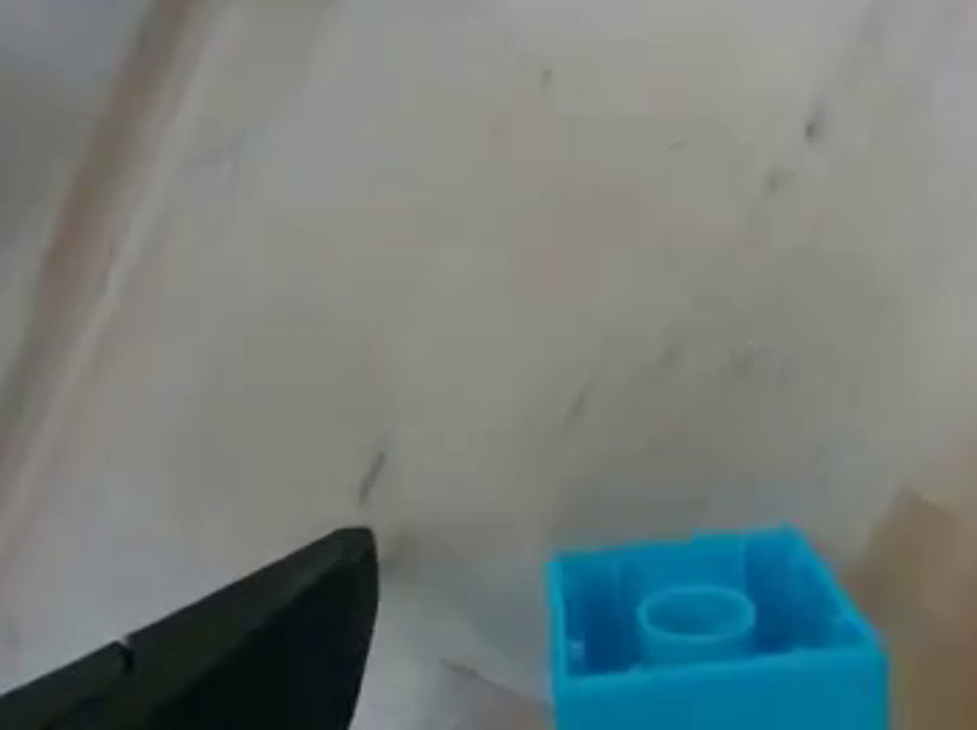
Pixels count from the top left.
Measure the gap from the fingertips to the small blue block located at column 718, row 689. In mm, please. Leave out the unit.
=> 27
